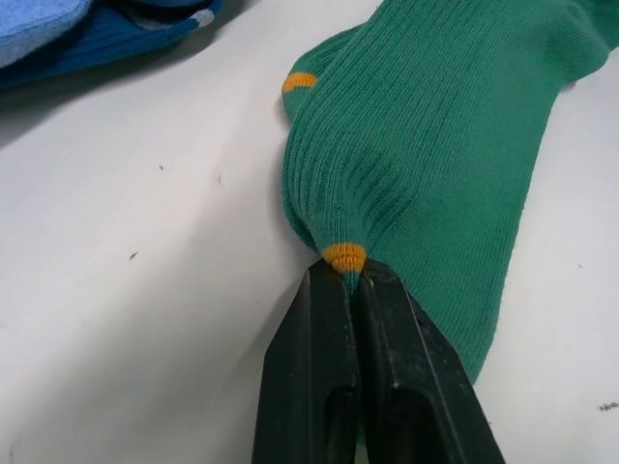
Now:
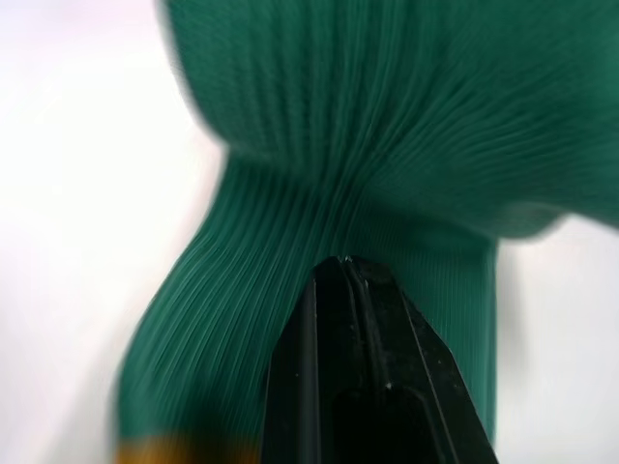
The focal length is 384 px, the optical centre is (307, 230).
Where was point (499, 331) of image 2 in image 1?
[548, 123]
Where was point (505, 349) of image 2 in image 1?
[548, 133]
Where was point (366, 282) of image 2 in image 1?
on the gripper
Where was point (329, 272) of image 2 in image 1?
on the gripper
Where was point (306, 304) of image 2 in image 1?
on the gripper
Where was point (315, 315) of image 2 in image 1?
on the gripper
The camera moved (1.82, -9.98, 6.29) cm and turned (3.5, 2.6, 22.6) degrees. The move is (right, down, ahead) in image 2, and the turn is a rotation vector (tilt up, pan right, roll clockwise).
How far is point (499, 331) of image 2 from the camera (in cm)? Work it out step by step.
Same point in image 1: (548, 123)
Lens distortion: small
With the camera's turn undone = (548, 123) rotated by (-3.5, -2.6, -22.6) degrees = (468, 73)
Disparity in y = 73 - 331 = -258 px
Pixels from centre = 73 - 230 = -157 px
Depth = (focal length * move down - pixels from centre * move ahead) / disparity = (384 * (-9.98) - (-157) * 6.29) / (-258) = (-3832.32 - (-987.53)) / (-258) = -2844.79 / (-258) = 11.0 cm
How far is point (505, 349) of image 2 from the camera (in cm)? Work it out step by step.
Same point in image 1: (548, 133)
Lens distortion: small
With the camera's turn undone = (548, 133) rotated by (-3.5, -2.6, -22.6) degrees = (472, 81)
Disparity in y = 81 - 349 = -268 px
Pixels from centre = 81 - 230 = -149 px
Depth = (focal length * move down - pixels from centre * move ahead) / disparity = (384 * (-9.98) - (-149) * 6.29) / (-268) = (-3832.32 - (-937.21)) / (-268) = -2895.11 / (-268) = 10.8 cm
